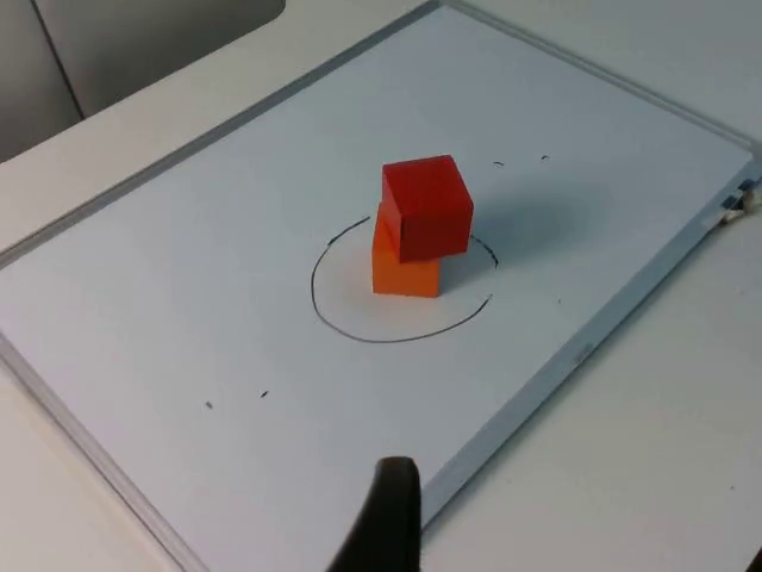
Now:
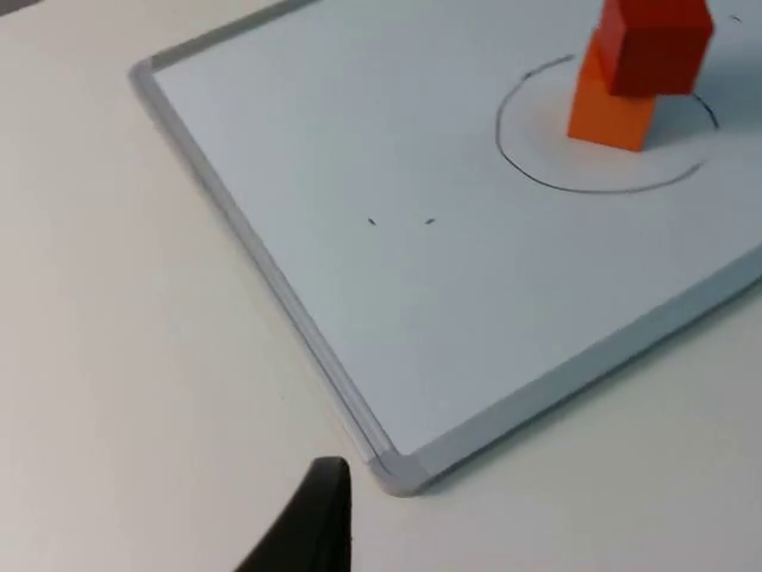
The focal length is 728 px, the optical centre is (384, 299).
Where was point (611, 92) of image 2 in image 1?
[400, 261]
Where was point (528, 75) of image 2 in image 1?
[332, 241]
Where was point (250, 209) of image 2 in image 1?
[84, 413]
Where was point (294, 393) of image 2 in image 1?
out of view
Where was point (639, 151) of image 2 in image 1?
[437, 297]
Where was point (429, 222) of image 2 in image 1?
[263, 395]
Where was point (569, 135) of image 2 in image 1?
[376, 291]
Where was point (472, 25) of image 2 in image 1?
[275, 195]
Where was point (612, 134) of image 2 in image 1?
[411, 287]
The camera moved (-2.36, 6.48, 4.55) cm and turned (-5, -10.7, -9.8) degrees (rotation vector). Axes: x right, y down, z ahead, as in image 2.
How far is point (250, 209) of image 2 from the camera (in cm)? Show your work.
In image 1: (84, 413)
Lens distortion: small
With the camera's turn undone = (84, 413) rotated by (5, 10.7, 9.8) degrees = (226, 306)
Parallax in y = 306 - 209 = 97 px
Pixels from centre = 306 - 299 = 7 px
Depth = (focal length * move down - pixels from centre * move ahead) / parallax = (728 * 6.48 - 7 * 4.55) / 97 = (4717.44 - 31.85) / 97 = 4685.59 / 97 = 48.3 cm
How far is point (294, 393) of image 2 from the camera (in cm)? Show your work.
In image 1: out of view, so can't triangulate
Depth: about 42.1 cm
